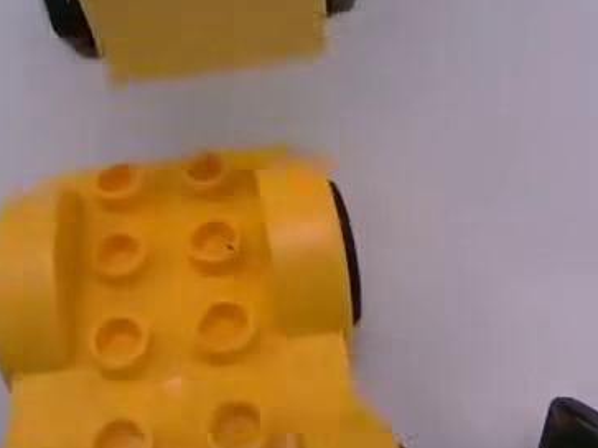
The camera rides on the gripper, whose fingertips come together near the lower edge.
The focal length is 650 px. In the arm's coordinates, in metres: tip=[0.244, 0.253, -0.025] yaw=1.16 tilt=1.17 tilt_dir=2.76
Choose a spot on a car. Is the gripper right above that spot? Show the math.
Car: pixel (177, 378)
Spot straight below the gripper: (240, 440)
Gap right in the image ≈ -0.010 m
Gap up in the image ≈ 0.008 m
Image right, in the arm's axes = (cos(yaw), sin(yaw)) = (cos(1.16), sin(1.16)) = (0.399, 0.917)
Image up, in the arm's axes = (-sin(yaw), cos(yaw)) = (-0.917, 0.399)
Move = gap right × image right + gap up × image up = -0.010 × (0.399, 0.917) + 0.008 × (-0.917, 0.399) = (-0.011, -0.006) m
Goal = tip + move = (0.244, 0.253) + (-0.011, -0.006) = (0.233, 0.247) m
Length of the move = √((-0.011)² + (-0.006)²) = 0.013 m
Lined up (within 0.02 m)? 0.013 < 0.02, so yes
